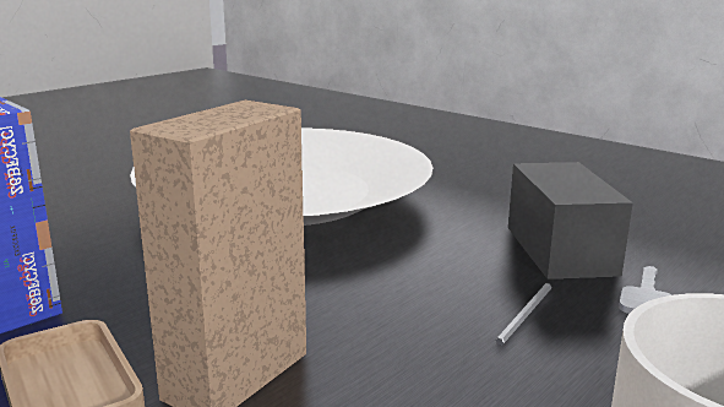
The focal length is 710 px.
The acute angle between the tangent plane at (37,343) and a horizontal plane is 90°.
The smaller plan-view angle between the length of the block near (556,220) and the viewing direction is 6°.
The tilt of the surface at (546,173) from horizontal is 0°.
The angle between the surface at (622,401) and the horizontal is 90°.
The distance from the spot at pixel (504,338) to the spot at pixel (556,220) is 0.08 m.
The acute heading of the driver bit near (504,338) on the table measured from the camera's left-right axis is 57°.
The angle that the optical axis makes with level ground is 20°.
